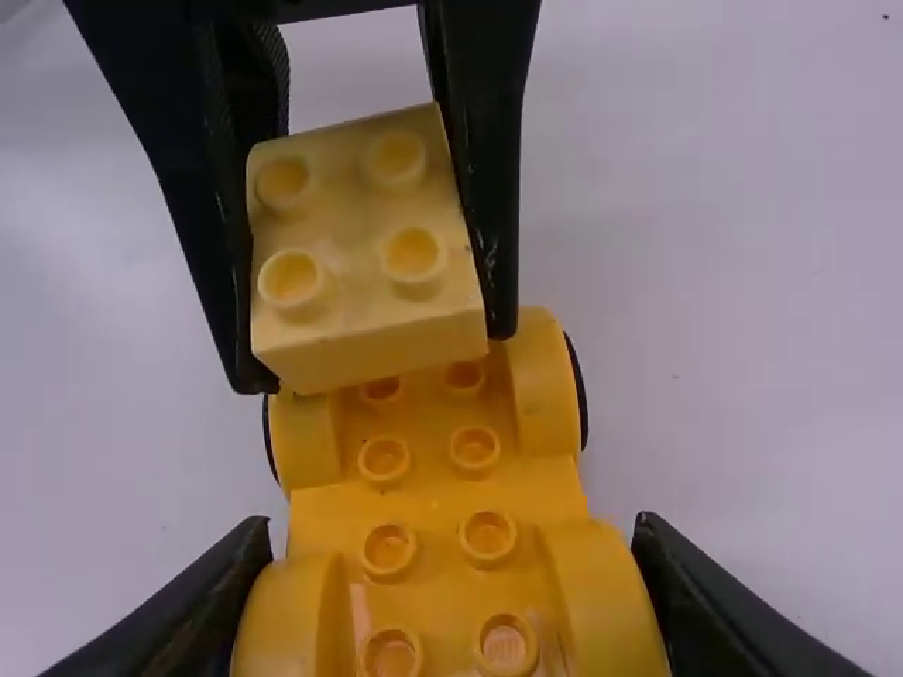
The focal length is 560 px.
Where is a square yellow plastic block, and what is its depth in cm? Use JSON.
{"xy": [364, 295], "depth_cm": 7.9}
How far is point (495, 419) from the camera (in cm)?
10.3
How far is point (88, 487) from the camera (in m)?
0.129
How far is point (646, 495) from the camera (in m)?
0.115
